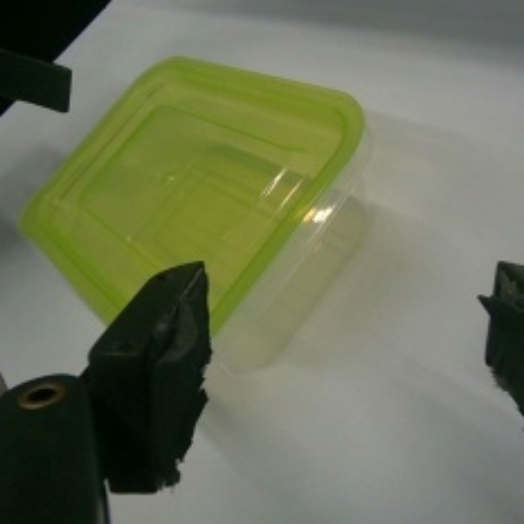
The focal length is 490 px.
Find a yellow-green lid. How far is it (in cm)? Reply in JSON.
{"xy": [201, 131], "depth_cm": 22.3}
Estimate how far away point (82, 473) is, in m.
0.054
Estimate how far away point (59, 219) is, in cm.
21.9
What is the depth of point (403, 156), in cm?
20.9
